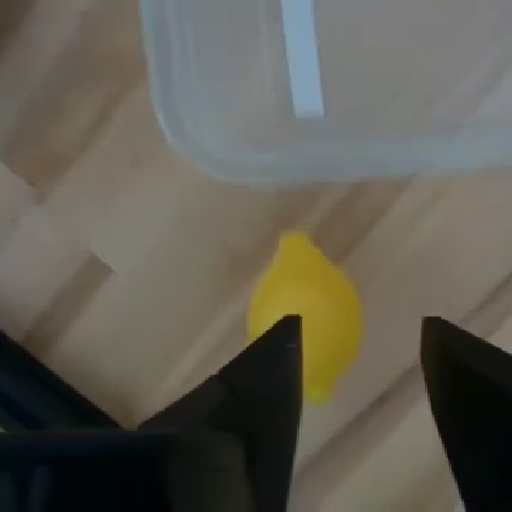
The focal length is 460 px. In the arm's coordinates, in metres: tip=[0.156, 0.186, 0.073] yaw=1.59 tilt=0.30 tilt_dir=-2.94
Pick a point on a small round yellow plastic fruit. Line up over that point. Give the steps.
Small round yellow plastic fruit: at (305, 289)
Spot straight below the gripper: (358, 298)
Gap right in the image: about -0.020 m
Gap up in the image: about 0.004 m
Image right, in the arm's axes = (cos(yaw), sin(yaw)) = (cos(1.59), sin(1.59)) = (-0.019, 1.000)
Image up, in the arm's axes = (-sin(yaw), cos(yaw)) = (-1.000, -0.019)
Move = gap right * image right + gap up * image up = -0.020 * (-0.019, 1.000) + 0.004 * (-1.000, -0.019) = (-0.004, -0.020) m
Goal = tip + move = (0.156, 0.186) + (-0.004, -0.020) = (0.152, 0.166) m
Length of the move = sqrt((-0.004)^2 + (-0.020)^2) = 0.02040 m
Lined up to begin with (within 0.02 m)? 0.02040 >= 0.02, so no
